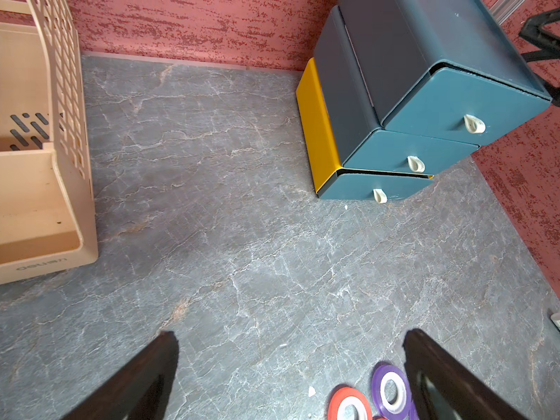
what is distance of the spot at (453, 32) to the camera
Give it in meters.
Around 0.214 meters
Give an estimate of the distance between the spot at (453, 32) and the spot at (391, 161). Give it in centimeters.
Around 13.5 centimeters
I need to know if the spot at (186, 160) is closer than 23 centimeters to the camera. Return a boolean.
False
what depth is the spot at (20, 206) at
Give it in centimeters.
Around 22.9 centimeters
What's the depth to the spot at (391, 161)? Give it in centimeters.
Around 30.6 centimeters
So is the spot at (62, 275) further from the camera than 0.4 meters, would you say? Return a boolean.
False
